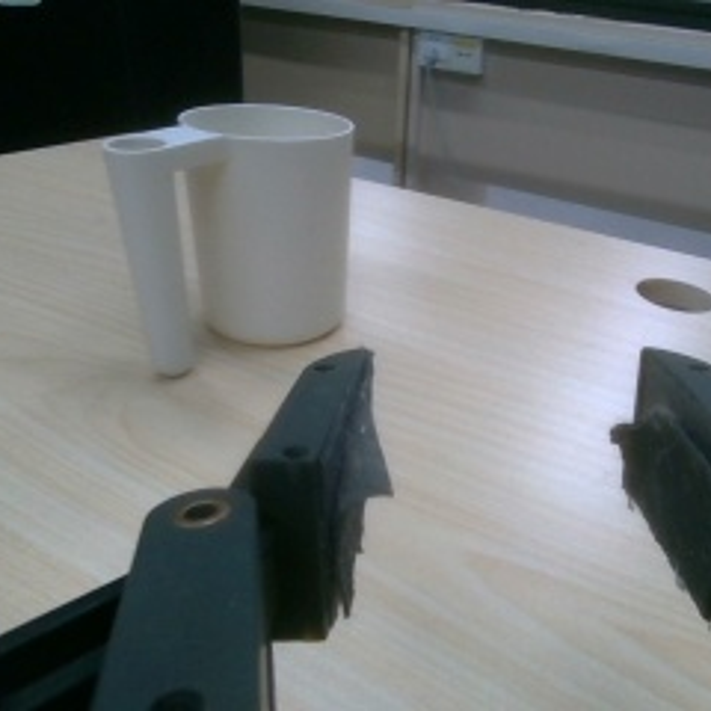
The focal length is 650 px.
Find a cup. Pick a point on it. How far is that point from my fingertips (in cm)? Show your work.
Where the fingertips would meet: pixel (497, 393), depth ~ 11.2 cm
Cup: pixel (262, 155), depth ~ 25.3 cm
Forward = object depth - fingertip depth = 25.3 - 11.2 = 14.1 cm
Right of the fingertips ~ -8.1 cm
Down from the fingertips ~ -8.5 cm
Distance = sqrt(forward**2 + right**2 + down**2) = sqrt(14.1**2 + (-8.1)**2 + (-8.5)**2) = 18.3 cm
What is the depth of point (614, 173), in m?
1.581
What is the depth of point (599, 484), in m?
0.241
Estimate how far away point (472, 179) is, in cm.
173.6
